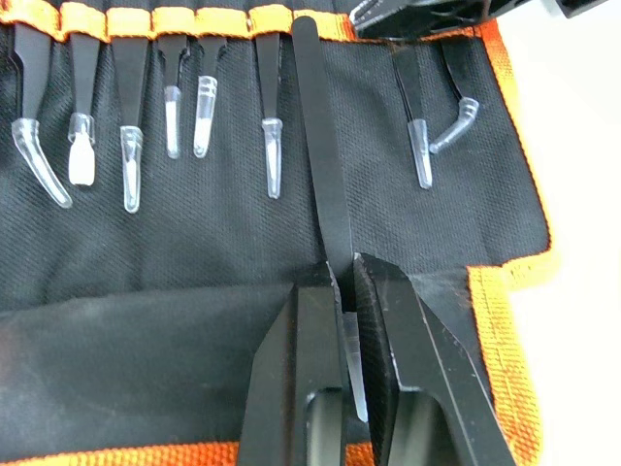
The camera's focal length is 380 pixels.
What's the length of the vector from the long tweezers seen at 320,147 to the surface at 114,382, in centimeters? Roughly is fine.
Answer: 8 cm
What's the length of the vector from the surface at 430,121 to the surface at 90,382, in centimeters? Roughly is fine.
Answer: 12 cm
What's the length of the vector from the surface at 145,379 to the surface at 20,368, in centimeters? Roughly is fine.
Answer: 3 cm
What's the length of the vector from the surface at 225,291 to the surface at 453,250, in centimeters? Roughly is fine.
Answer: 7 cm
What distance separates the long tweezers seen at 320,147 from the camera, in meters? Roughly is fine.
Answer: 0.11 m
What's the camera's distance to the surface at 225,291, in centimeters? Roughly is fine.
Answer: 10 cm
